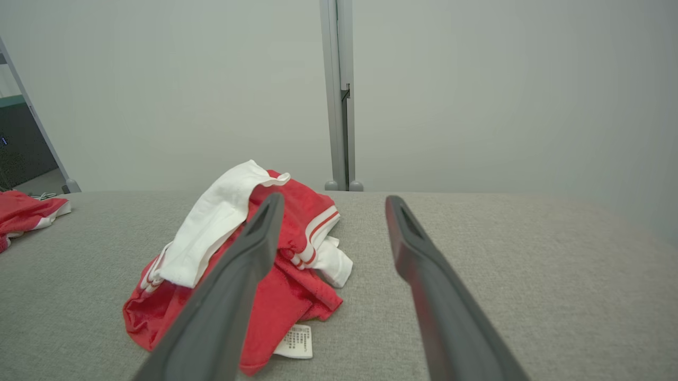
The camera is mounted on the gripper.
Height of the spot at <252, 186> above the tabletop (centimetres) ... 11.1
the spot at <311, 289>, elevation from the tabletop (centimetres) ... 3.1
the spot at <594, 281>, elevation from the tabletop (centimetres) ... 0.0
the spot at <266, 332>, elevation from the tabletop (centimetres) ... 2.6
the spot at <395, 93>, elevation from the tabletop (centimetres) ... 12.3
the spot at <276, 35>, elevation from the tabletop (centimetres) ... 26.0
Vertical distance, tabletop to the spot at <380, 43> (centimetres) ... 23.0
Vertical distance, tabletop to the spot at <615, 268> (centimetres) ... 0.0
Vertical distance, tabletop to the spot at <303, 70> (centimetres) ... 18.4
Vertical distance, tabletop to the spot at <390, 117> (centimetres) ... 6.8
